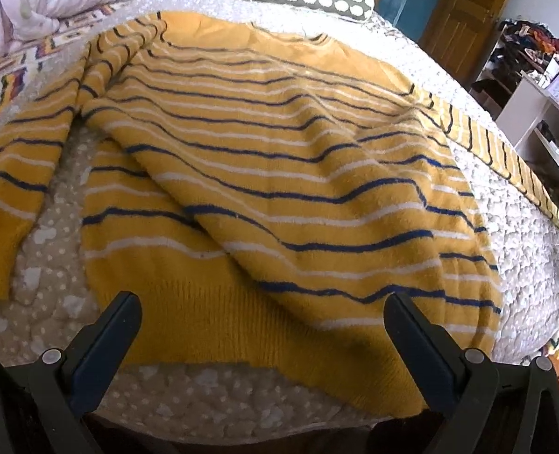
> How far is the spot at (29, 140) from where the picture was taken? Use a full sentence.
The distance from the camera to the spot at (29, 140) is 5.5 inches.
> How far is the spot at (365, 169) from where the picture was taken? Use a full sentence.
The distance from the camera to the spot at (365, 169) is 7.6 inches.
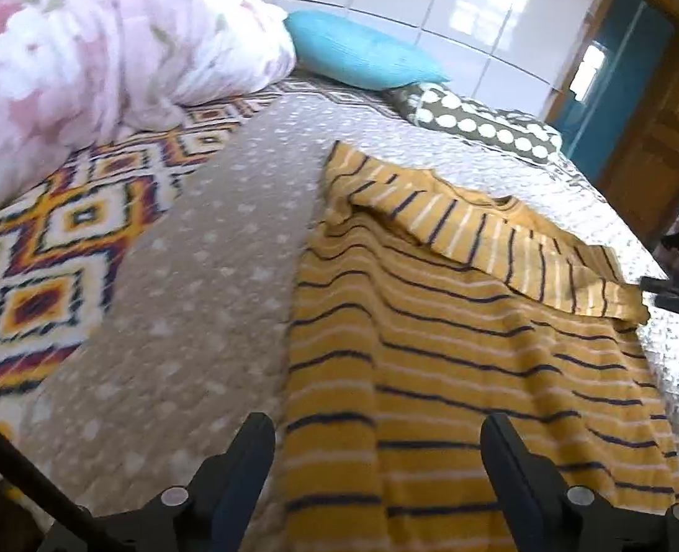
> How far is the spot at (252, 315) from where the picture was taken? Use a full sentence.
The distance from the camera to the spot at (252, 315) is 10.2 inches.
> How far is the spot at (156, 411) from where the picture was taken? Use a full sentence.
The distance from the camera to the spot at (156, 411) is 7.0 inches.
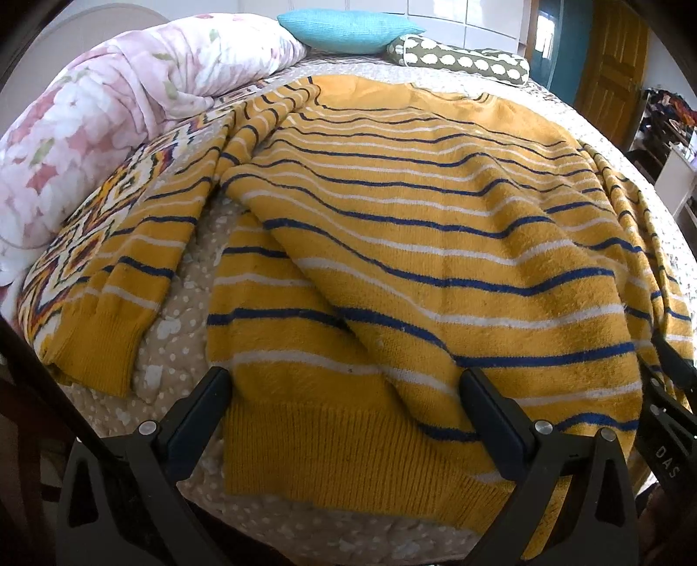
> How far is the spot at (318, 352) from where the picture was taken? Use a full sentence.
The distance from the camera to the spot at (318, 352) is 4.0 inches.
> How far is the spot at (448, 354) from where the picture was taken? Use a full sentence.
The distance from the camera to the spot at (448, 354) is 4.2 inches.
